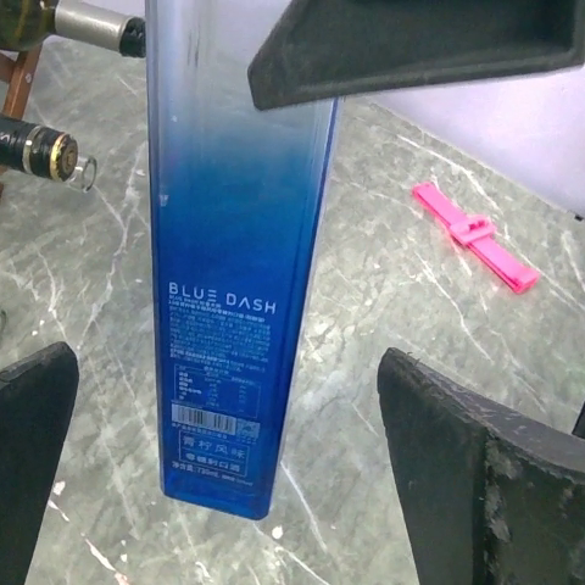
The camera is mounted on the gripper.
Is the green bottle at <14, 24>'s pixel x-coordinate greater than half the image width?
no
On the horizontal interval spanning the centers of the blue bottle at <239, 157> and the green bottle at <14, 24>, which end, left or right, is the blue bottle at <239, 157> at?
right
If a background remover erased everything farther away than the nearer of the green bottle at <14, 24> and the blue bottle at <239, 157>, would the green bottle at <14, 24> be erased?
yes
